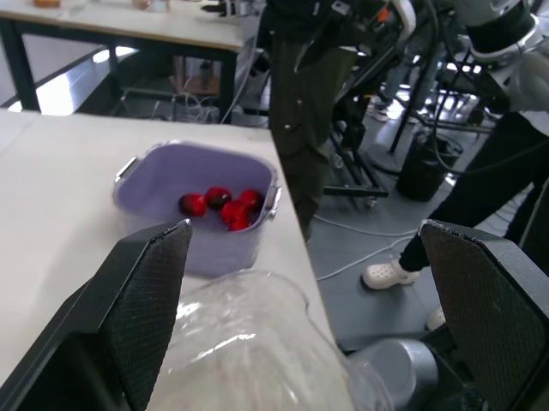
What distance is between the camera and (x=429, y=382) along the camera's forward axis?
1.375 ft

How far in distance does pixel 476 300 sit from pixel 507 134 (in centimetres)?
94.7

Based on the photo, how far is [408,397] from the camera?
407 millimetres

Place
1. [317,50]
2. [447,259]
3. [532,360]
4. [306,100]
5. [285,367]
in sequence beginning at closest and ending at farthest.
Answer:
[532,360], [447,259], [285,367], [317,50], [306,100]

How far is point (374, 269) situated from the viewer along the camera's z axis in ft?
4.479

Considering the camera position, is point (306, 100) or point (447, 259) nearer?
point (447, 259)

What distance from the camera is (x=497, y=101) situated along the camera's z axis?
38.9 centimetres

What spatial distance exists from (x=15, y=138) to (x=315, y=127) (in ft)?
2.213

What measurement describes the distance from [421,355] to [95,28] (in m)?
1.174

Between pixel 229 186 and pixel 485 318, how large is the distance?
38.0cm

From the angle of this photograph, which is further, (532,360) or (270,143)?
(270,143)

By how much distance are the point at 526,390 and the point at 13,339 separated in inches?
13.16

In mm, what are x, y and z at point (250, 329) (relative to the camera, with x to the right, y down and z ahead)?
(-22, 114, 308)

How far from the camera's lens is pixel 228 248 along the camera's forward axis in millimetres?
319

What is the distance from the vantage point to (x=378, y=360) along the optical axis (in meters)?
0.451

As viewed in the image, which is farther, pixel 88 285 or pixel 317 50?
pixel 317 50

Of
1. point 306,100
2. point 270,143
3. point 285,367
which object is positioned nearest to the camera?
point 285,367

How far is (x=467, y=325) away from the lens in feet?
0.257

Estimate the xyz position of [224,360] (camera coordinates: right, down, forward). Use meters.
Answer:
(-0.043, 0.131, 0.282)

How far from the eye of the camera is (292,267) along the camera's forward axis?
37.8cm

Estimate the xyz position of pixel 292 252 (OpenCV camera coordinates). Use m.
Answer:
(0.021, 0.055, 0.398)

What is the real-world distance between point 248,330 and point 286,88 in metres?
0.737

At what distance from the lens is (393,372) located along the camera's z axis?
431mm
